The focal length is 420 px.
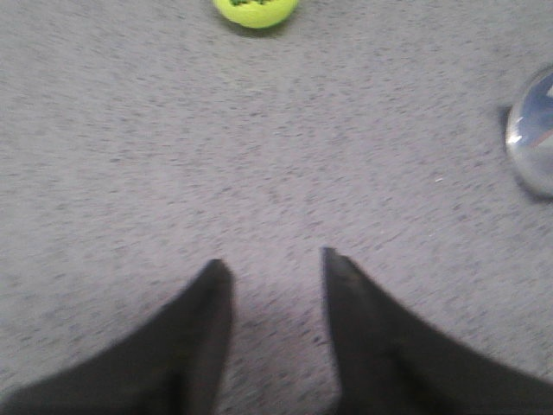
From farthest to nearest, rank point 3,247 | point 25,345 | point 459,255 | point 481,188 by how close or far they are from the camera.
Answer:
point 481,188
point 459,255
point 3,247
point 25,345

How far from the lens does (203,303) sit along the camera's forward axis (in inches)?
3.83

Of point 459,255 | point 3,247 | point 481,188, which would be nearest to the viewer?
point 3,247

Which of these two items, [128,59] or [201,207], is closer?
[201,207]

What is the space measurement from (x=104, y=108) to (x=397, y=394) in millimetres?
232

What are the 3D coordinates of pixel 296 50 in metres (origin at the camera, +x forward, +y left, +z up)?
(0.301, -0.014, 0.098)

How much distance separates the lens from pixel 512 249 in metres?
0.242

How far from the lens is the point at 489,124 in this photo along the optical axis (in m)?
0.288

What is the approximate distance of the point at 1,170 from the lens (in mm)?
229

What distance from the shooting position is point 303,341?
20.3 centimetres

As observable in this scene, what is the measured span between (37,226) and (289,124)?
15.0 centimetres

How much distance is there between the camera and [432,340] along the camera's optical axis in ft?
0.277

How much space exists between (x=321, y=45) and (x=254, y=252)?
0.167 m

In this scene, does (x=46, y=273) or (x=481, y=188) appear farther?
(x=481, y=188)

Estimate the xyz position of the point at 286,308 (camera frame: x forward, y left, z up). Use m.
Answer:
(0.210, -0.005, -0.058)

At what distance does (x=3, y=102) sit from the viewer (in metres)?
0.251

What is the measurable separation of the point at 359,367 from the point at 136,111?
0.210m

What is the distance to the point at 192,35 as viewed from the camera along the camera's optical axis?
0.970 feet

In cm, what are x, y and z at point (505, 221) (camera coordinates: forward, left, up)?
(25.1, -13.3, -1.8)

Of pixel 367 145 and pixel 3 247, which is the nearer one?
pixel 3 247

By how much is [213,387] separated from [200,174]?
0.494 ft

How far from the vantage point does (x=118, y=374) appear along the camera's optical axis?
7.2 cm

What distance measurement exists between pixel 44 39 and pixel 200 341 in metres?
0.267
